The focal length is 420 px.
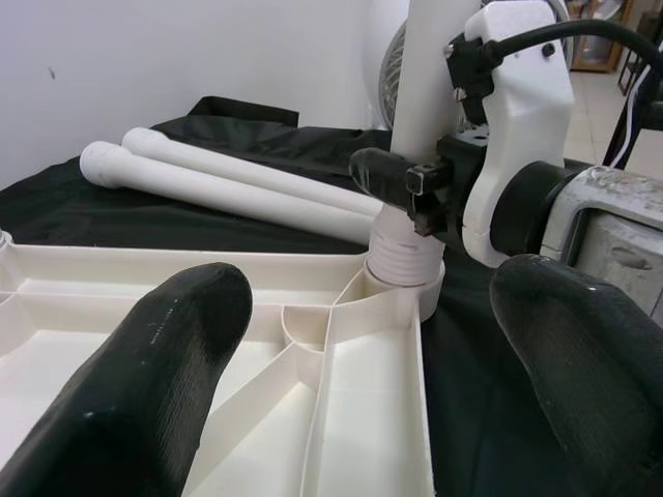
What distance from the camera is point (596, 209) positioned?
6.11 inches

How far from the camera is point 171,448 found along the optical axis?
0.205ft

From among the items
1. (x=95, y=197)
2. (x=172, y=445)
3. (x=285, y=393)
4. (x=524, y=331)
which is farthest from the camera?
(x=95, y=197)

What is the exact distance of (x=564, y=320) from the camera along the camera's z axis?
0.076 meters

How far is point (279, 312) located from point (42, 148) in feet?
1.132

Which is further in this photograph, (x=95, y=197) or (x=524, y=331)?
(x=95, y=197)

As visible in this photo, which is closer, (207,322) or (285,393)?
(207,322)

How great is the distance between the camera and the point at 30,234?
0.343 m

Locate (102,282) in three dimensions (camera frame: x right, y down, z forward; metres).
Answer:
(-0.157, 0.024, 0.288)

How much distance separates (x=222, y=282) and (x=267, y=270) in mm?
199

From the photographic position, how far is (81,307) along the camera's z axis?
264mm

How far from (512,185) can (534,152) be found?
0.055 ft

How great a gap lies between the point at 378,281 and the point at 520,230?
4.40 inches

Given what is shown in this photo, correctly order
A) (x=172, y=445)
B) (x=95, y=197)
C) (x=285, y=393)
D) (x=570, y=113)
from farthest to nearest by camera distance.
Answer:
1. (x=95, y=197)
2. (x=285, y=393)
3. (x=570, y=113)
4. (x=172, y=445)

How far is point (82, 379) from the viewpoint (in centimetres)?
5.8

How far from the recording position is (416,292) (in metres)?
0.261

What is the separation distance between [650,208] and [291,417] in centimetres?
17.5

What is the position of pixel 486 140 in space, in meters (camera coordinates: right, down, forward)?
(0.071, -0.050, 0.193)

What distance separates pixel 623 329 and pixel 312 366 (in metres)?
0.180

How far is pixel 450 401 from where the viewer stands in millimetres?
223

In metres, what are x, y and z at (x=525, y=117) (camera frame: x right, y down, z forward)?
(0.078, -0.052, 0.167)

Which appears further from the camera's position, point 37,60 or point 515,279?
point 37,60

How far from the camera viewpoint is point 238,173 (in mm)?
399
